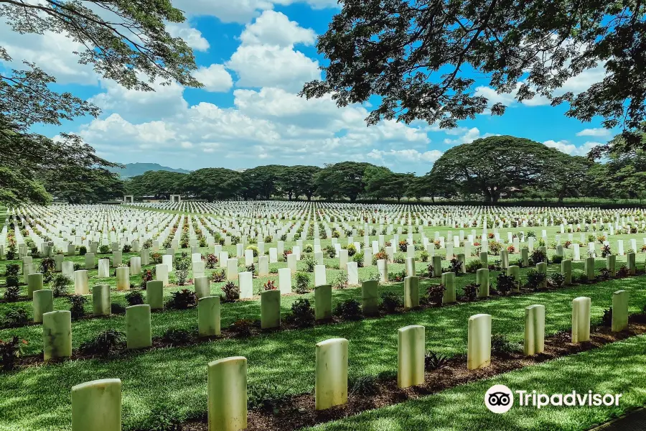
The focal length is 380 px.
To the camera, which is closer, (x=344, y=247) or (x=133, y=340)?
(x=133, y=340)

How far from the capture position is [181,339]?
543 cm

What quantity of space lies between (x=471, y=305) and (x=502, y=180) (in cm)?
5732

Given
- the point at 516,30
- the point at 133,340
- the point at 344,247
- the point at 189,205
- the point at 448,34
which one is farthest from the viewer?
the point at 189,205

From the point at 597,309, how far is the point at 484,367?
4.00m

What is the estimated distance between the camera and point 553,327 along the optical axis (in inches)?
237

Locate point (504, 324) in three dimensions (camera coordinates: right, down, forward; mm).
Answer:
(2983, 1790, 6191)

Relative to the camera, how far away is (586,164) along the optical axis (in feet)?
192

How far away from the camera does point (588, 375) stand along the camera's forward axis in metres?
4.23

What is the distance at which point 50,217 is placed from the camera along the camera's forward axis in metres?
31.7

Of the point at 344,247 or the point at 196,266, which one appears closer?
the point at 196,266

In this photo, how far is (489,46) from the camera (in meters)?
7.84

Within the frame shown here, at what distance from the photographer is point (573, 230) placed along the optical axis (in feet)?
77.7

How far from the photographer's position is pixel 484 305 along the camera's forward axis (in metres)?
7.34

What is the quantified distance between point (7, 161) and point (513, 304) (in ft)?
37.4

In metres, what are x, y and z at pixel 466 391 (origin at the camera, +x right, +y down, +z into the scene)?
(1.48, 1.82, 3.89)

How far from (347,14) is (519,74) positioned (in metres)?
4.76

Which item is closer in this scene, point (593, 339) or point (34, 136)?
point (593, 339)

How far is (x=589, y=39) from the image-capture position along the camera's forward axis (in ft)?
28.9

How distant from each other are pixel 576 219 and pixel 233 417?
3400cm

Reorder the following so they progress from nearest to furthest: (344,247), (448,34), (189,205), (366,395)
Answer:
(366,395)
(448,34)
(344,247)
(189,205)

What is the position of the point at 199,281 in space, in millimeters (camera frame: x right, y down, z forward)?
(-2563, 1382, 7832)

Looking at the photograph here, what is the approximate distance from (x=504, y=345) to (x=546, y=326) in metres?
1.63
